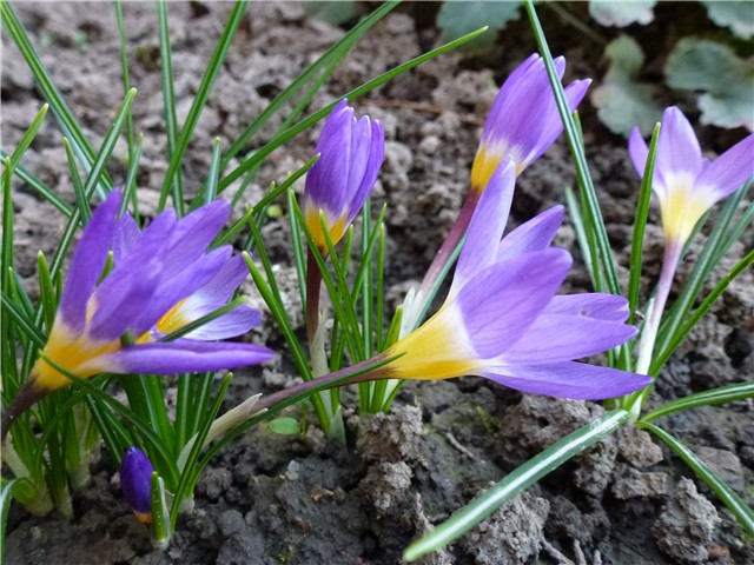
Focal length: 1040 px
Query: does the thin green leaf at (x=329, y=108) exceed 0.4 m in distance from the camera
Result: No.
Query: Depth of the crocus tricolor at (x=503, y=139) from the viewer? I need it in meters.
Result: ~0.231 m.
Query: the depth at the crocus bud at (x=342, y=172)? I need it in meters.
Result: ~0.209 m.
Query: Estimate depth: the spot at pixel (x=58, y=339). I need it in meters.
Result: ~0.178 m.
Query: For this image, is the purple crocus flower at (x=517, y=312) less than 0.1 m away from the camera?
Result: No.
